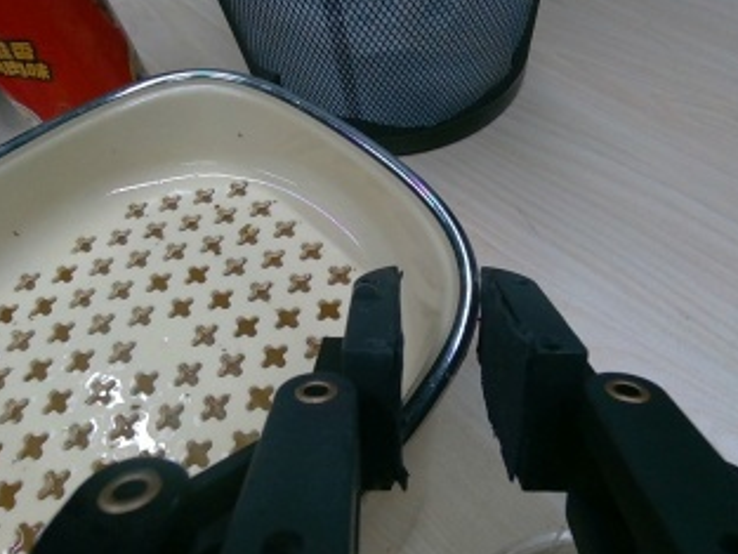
Give an estimate of the distance between the point at (31,274) and the point at (123,175). Answer in millimeters.

42

Give an estimate of the distance between the point at (76,255) and the point at (444,27). Answer in millimeters.

200

Give an estimate of the distance between the point at (444,482) and the point at (437,116). Answer in millimeters.

204

Camera-to-point at (76,255) range (millimeters)?

165

What distance is the point at (444,482) from the camera at (millimeters)?

209

Tell me: the point at (31,274) or the point at (444,27), which is nearer the camera?

point at (31,274)

Which is nearer in depth, the point at (437,116) or the point at (310,123)?

point at (310,123)

How far away from the viewer does the point at (123,175) sit (millimeters)?

171

